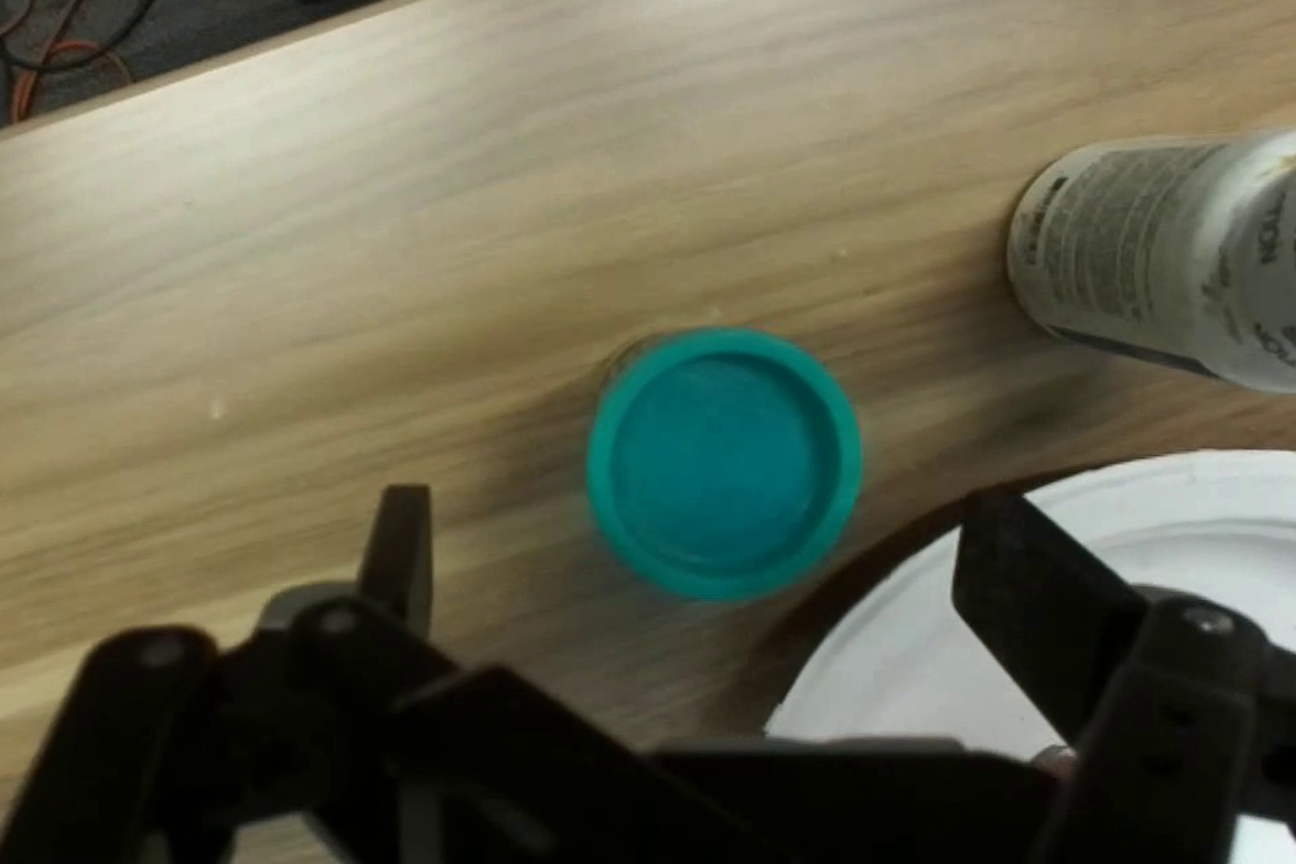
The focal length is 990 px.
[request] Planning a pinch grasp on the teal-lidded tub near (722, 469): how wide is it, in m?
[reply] Something like 0.051 metres.
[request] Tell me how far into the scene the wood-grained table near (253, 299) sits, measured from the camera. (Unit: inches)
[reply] I'd say 9.0 inches.
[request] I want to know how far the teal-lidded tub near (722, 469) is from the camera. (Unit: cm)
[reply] Roughly 18.5 centimetres from the viewpoint.
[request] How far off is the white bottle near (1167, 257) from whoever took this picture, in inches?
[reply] 6.9 inches from the camera.
